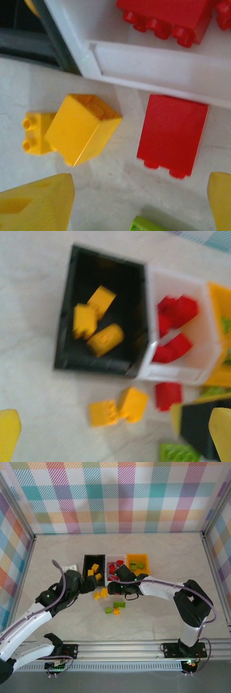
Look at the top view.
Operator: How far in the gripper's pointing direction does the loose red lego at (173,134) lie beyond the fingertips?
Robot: 2.4 cm.
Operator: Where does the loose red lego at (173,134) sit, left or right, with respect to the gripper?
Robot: Right.
